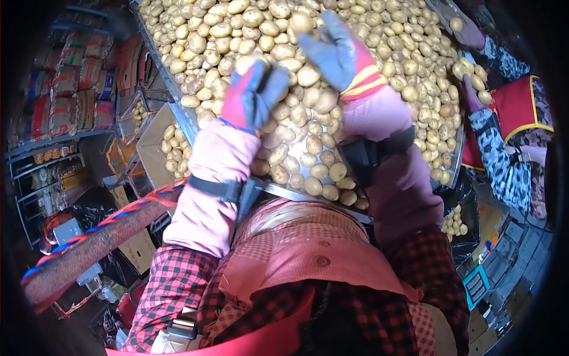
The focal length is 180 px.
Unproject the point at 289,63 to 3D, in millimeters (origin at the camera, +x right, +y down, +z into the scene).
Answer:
(18, -263, 345)

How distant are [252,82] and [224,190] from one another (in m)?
0.166

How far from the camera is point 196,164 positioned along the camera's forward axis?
251 mm

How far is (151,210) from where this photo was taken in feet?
0.684

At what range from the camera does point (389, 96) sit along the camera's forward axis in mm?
184

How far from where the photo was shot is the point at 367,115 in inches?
7.94

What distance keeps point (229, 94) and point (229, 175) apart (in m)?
0.125

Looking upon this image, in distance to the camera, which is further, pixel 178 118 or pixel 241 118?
pixel 178 118

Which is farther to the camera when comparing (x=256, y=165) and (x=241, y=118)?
(x=256, y=165)

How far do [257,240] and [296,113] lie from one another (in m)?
0.278

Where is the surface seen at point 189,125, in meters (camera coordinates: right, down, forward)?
(-0.271, -0.164, 0.470)

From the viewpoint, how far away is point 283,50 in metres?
0.345

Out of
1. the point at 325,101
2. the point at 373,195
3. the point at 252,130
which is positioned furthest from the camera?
the point at 325,101

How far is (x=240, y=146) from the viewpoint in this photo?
254 millimetres

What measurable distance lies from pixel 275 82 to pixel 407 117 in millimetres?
222

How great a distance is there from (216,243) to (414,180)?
301 millimetres

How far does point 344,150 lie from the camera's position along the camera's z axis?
220mm

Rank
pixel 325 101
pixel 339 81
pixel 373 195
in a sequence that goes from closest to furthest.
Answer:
pixel 339 81 < pixel 373 195 < pixel 325 101

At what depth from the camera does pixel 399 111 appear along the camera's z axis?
186mm

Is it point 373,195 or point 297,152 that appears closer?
point 373,195

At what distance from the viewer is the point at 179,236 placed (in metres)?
0.246

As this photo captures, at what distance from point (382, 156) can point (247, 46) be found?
35.8cm

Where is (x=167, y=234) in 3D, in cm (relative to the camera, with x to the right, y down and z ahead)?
(-18.3, 8.5, 24.3)
